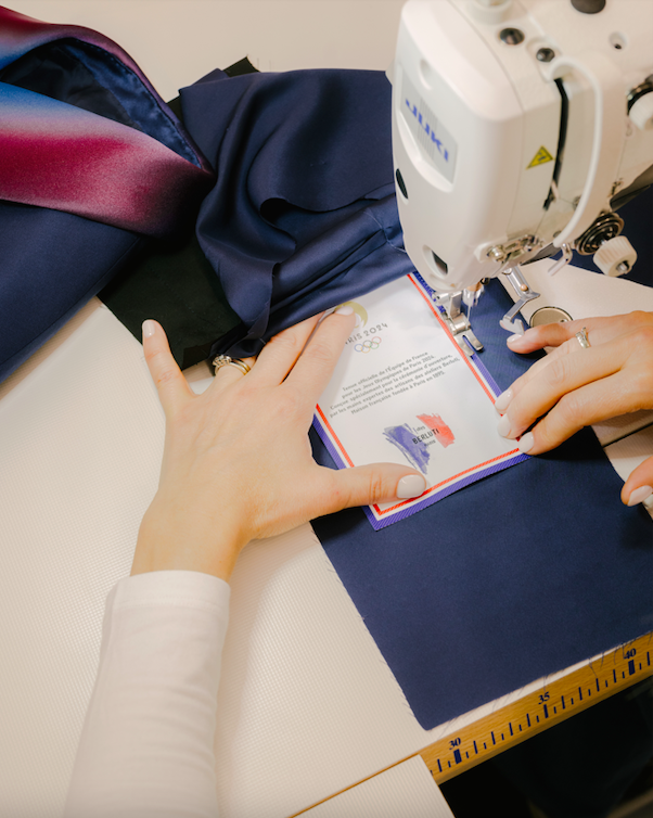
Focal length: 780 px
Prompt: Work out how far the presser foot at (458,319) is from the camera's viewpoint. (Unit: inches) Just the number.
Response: 14.9

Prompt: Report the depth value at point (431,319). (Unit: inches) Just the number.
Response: 15.6

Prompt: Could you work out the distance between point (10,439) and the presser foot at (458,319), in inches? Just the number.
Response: 9.1

